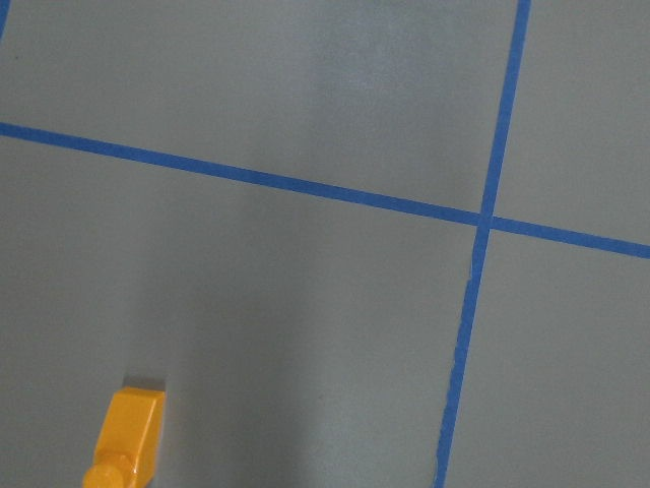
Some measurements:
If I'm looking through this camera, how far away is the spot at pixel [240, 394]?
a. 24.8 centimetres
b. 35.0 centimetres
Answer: b
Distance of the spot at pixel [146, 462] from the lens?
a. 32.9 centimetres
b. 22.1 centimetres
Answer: a
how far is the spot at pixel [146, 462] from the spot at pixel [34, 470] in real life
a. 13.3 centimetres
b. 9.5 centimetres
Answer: b
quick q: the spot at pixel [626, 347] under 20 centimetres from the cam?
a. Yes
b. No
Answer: b
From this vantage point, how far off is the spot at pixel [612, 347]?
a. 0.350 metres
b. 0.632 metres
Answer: a
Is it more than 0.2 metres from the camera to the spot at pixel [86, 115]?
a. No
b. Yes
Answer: b
